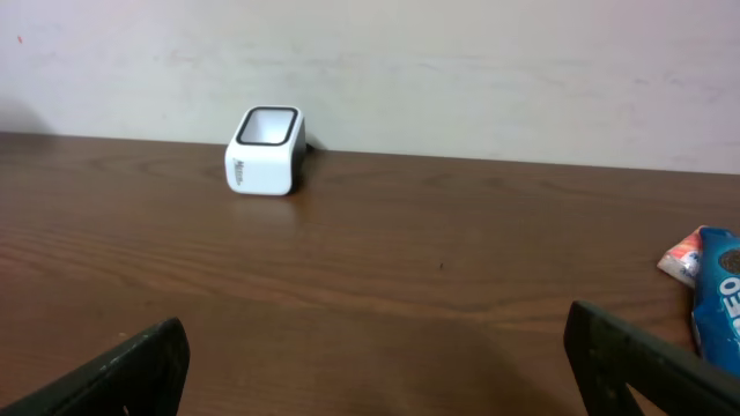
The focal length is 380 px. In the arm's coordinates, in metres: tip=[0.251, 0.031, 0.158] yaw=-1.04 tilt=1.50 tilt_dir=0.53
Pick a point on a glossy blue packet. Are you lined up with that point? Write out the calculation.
Glossy blue packet: pixel (715, 313)
Spot straight below the gripper: below the picture
Gap right in the picture ≈ 0.270 m
Gap up in the picture ≈ 0.150 m
Picture right, in the arm's axes = (cos(yaw), sin(yaw)) = (cos(-1.04), sin(-1.04)) = (0.506, -0.862)
Picture up, in the arm's axes = (-sin(yaw), cos(yaw)) = (0.862, 0.506)
Move = gap right × picture right + gap up × picture up = 0.270 × (0.506, -0.862) + 0.150 × (0.862, 0.506) = (0.266, -0.157) m
Target = tip + move = (0.251, 0.031) + (0.266, -0.157) = (0.517, -0.126) m
Distance to move = √(0.266² + (-0.157)²) = 0.309 m
Lined up (within 0.02 m)? 0.309 ≥ 0.02, so no
